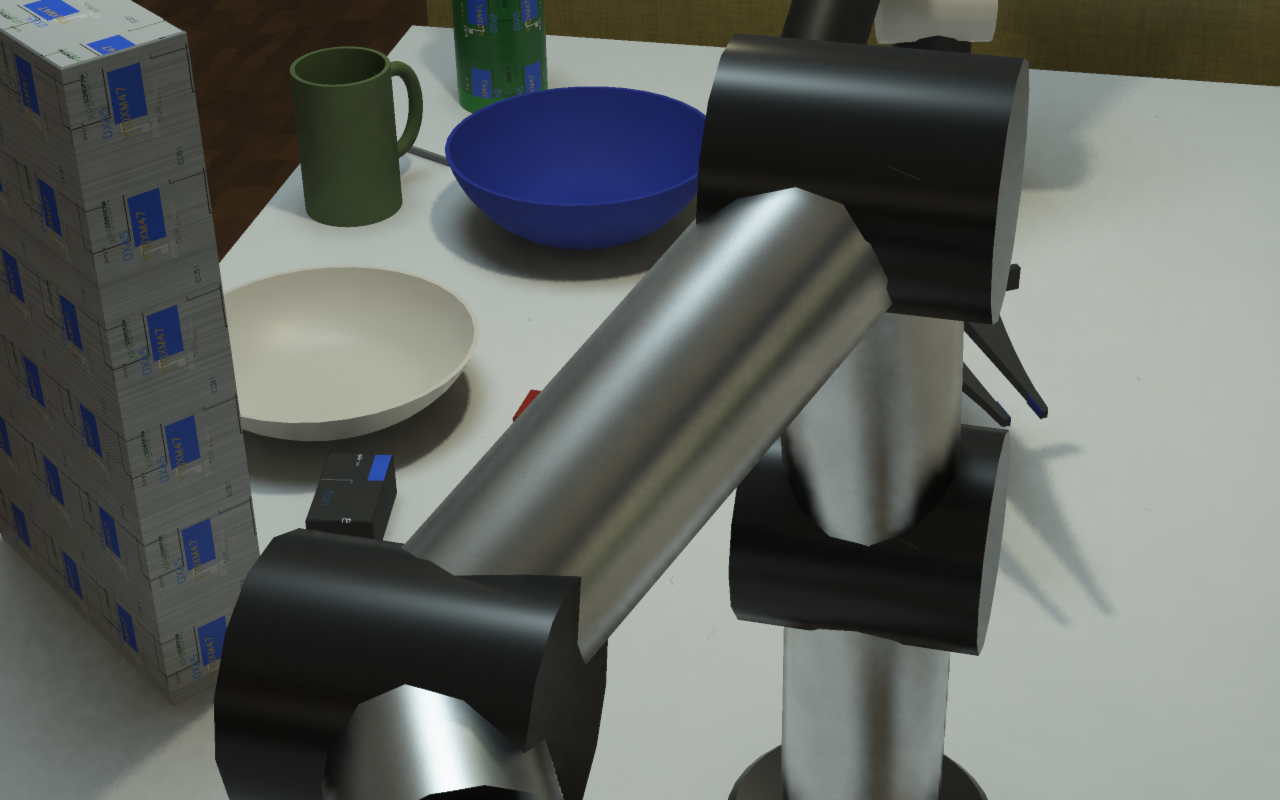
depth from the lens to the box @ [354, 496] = 115 cm
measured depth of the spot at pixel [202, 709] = 104 cm
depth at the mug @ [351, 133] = 143 cm
